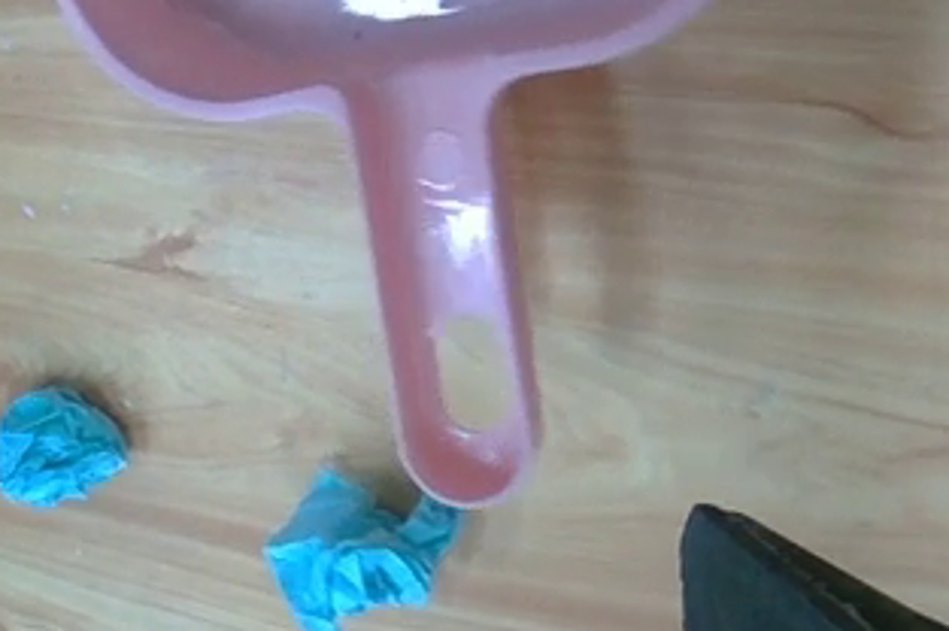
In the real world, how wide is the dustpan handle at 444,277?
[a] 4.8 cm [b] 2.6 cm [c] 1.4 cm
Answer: b
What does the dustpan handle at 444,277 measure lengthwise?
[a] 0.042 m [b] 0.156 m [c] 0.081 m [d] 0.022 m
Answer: c
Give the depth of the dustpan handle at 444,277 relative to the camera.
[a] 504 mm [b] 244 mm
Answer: b
